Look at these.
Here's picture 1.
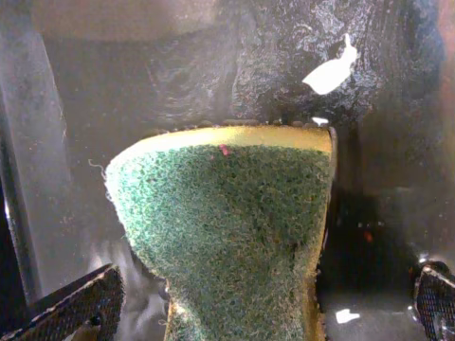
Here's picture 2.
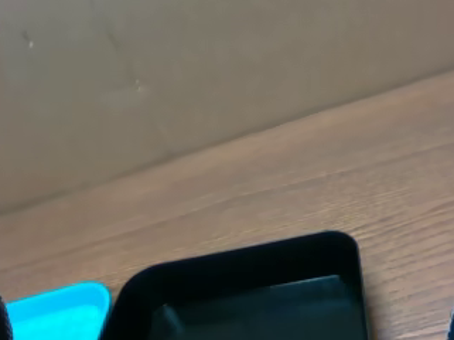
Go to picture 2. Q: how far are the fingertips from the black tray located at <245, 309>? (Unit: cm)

27.4 cm

